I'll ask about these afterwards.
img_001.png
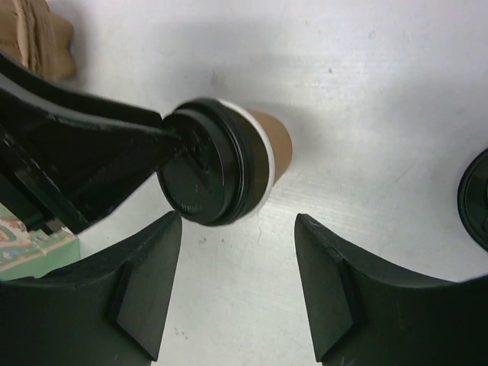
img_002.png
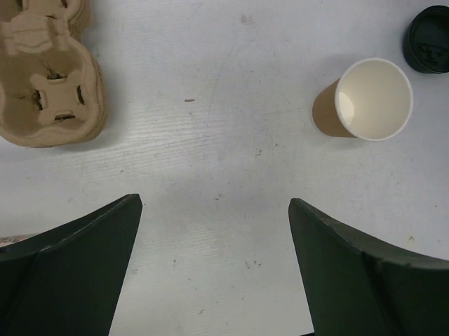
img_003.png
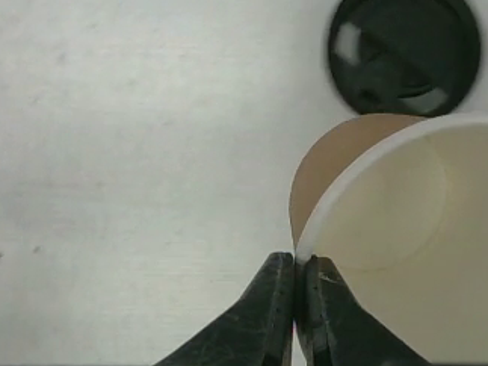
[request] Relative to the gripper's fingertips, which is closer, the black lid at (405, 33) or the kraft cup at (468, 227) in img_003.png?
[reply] The kraft cup
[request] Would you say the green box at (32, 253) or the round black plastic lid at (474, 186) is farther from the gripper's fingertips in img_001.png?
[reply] The green box
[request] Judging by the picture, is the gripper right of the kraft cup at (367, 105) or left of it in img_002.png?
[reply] Left
